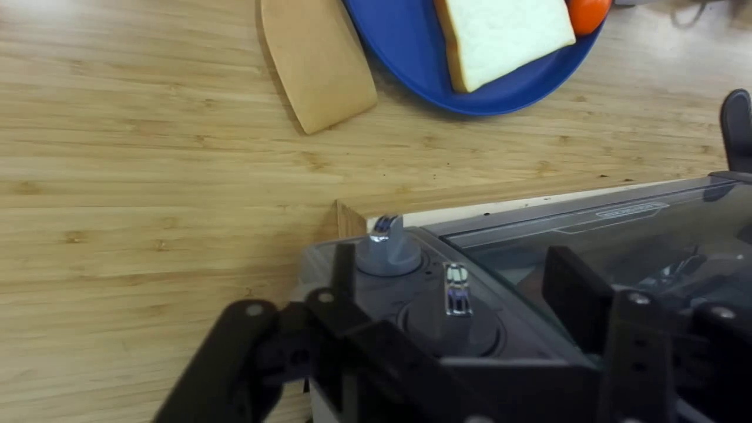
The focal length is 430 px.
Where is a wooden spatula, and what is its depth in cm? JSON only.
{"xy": [312, 36], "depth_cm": 28.7}
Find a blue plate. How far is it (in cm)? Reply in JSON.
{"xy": [395, 22], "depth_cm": 31.2}
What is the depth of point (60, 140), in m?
0.256
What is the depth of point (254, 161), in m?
0.301
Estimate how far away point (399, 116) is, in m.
0.334
